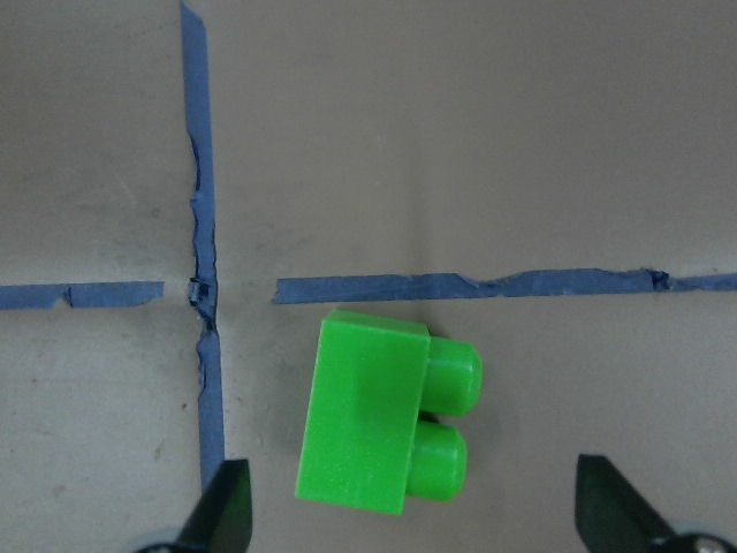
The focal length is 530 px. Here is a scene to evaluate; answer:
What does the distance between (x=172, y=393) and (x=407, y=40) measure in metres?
0.170

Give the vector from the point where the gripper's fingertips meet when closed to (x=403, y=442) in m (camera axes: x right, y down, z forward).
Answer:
(-0.001, -0.002, 0.021)

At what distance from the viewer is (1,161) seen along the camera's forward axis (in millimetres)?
219

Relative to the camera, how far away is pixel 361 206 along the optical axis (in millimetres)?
211

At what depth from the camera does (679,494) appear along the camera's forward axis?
0.683 feet

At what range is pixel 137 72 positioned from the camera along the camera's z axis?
214 millimetres

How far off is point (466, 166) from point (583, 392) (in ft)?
0.327

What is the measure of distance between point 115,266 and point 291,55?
0.111m

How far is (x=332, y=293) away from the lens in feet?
0.699

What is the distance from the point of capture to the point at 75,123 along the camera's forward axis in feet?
0.711

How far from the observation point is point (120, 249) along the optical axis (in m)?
0.217

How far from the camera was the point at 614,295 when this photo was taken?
0.207 m

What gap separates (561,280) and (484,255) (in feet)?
0.103

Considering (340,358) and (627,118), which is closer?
(340,358)

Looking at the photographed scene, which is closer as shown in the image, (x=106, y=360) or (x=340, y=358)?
(x=340, y=358)

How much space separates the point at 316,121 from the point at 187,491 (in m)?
0.160

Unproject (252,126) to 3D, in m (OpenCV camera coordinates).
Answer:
(-0.049, -0.059, 0.212)

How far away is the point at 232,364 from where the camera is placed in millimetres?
217

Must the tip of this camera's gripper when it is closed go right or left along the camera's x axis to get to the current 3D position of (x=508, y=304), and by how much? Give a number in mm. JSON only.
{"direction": "right", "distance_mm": 41}

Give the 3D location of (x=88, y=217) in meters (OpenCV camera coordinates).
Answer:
(-0.118, -0.023, 0.218)

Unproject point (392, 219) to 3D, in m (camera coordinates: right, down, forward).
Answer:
(0.007, -0.021, 0.211)

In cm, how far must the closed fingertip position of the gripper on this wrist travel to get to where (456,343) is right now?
5.2

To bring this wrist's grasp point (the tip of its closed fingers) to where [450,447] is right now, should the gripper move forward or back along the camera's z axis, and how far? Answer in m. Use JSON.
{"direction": "forward", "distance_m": 0.029}

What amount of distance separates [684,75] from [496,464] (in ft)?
0.550
